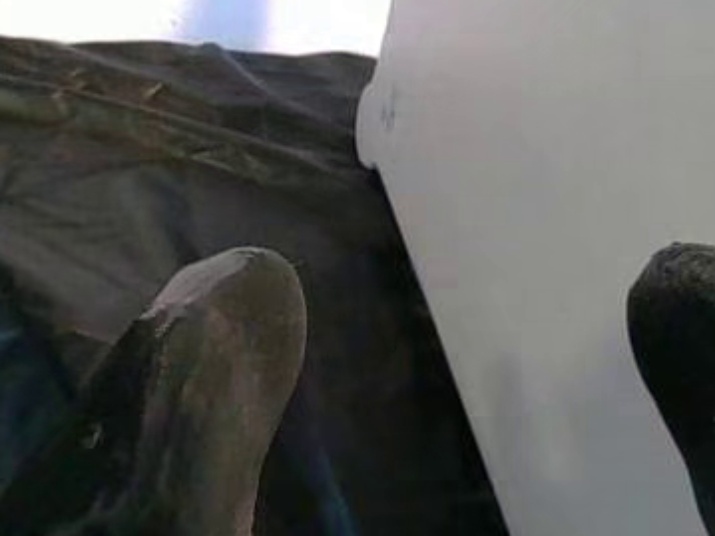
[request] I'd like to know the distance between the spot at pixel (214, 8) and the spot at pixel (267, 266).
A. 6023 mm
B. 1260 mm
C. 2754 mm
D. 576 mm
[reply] D
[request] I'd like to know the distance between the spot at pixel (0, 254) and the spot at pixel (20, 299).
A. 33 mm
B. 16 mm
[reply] A
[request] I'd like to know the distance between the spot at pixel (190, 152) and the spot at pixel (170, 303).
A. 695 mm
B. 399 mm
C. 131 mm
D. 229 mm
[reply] B
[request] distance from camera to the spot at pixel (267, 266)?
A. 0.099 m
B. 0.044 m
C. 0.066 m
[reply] A
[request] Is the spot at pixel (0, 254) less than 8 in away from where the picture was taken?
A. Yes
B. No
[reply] B
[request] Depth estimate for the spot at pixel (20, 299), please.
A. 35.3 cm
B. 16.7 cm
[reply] A
